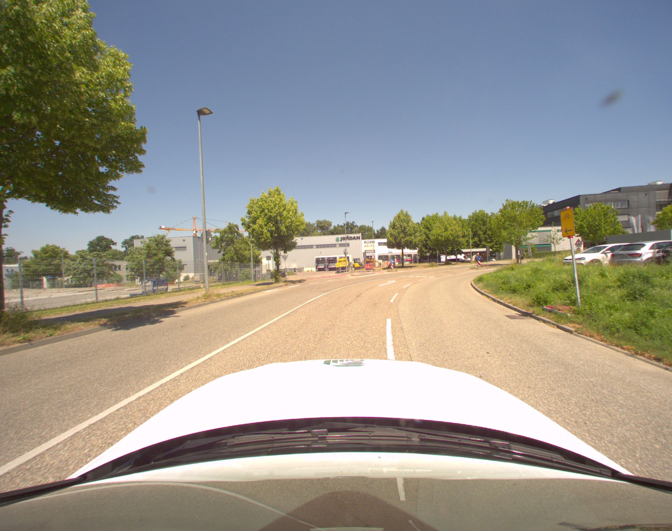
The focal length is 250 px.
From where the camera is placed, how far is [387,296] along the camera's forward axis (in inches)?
448

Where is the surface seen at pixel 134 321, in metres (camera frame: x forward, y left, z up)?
(6.99, 5.74, -1.57)

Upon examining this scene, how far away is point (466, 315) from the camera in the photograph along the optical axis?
6.95 m

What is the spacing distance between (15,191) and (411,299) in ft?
38.3

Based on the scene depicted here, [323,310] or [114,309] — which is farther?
[114,309]

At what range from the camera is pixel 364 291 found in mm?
13868

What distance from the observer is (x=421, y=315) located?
724 cm

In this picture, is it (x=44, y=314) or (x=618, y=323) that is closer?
(x=618, y=323)

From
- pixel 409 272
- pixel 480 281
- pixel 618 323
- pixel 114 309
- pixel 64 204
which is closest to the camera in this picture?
pixel 618 323

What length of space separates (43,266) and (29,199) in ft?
265

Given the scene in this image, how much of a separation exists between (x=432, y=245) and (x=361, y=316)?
41.5m

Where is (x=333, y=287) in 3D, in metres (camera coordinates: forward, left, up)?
(16.39, 0.47, -1.52)

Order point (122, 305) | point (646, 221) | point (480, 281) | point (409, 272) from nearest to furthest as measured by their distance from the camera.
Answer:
point (122, 305), point (480, 281), point (409, 272), point (646, 221)

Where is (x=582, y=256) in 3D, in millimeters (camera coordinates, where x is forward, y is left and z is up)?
(14494, -13951, 425)

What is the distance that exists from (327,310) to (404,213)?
133ft

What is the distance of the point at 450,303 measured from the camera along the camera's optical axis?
9.22 m

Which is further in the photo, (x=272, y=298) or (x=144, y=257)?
(x=144, y=257)

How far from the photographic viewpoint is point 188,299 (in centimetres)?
1182

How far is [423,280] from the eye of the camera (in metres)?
20.2

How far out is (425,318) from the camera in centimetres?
679

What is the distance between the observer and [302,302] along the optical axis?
10.3 metres

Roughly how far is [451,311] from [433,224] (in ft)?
161

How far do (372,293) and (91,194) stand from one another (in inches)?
425
